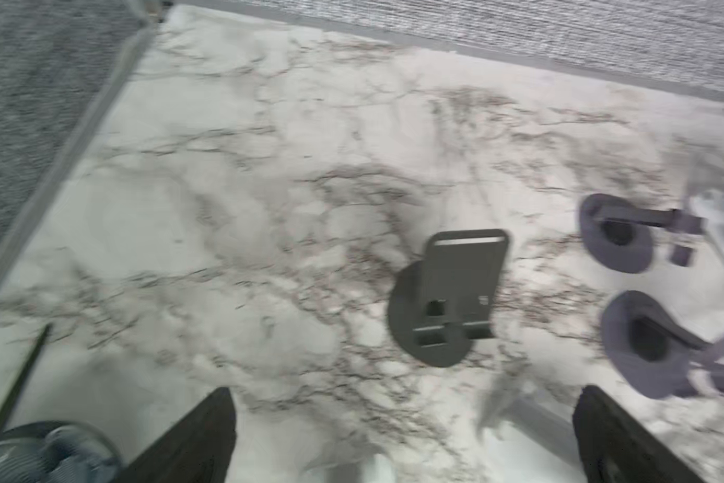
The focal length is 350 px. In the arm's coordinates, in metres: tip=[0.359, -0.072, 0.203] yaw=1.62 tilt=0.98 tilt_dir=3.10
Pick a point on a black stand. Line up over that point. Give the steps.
Black stand: at (441, 299)
Spot straight below the gripper: (364, 415)
Gap right in the image ≈ 0.046 m
Gap up in the image ≈ 0.064 m
Image right, in the arm's axes = (cos(yaw), sin(yaw)) = (cos(1.62), sin(1.62)) = (-0.049, 0.999)
Image up, in the arm's axes = (-sin(yaw), cos(yaw)) = (-0.999, -0.049)
Move = gap right * image right + gap up * image up = 0.046 * (-0.049, 0.999) + 0.064 * (-0.999, -0.049) = (-0.066, 0.043) m
New position = tip + move = (0.359, -0.072) + (-0.066, 0.043) = (0.293, -0.029) m
Distance to move = sqrt((-0.066)^2 + 0.043^2) = 0.079 m
Lined up to begin with (within 0.02 m)? 0.079 >= 0.02, so no
